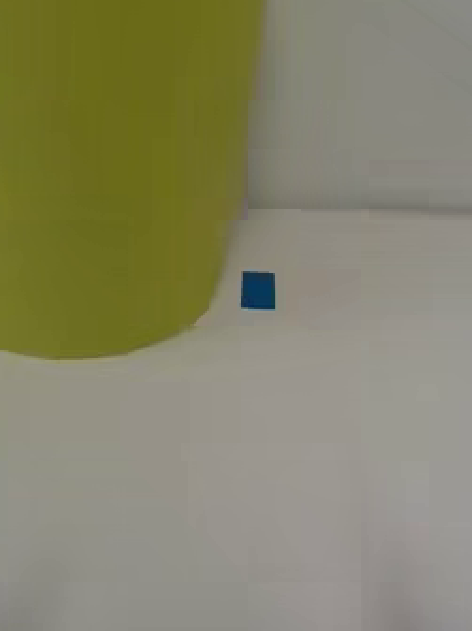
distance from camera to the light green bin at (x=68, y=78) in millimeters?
about 268 millimetres
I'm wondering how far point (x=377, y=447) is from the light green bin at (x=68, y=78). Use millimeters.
about 200 millimetres
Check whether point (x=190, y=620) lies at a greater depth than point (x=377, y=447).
no
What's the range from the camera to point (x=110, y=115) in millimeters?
about 283 millimetres
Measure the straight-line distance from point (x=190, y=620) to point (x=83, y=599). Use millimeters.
about 37 millimetres
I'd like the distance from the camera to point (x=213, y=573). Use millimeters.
about 272 millimetres
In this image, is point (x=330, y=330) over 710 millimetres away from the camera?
no
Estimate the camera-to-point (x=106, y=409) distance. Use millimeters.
about 335 millimetres
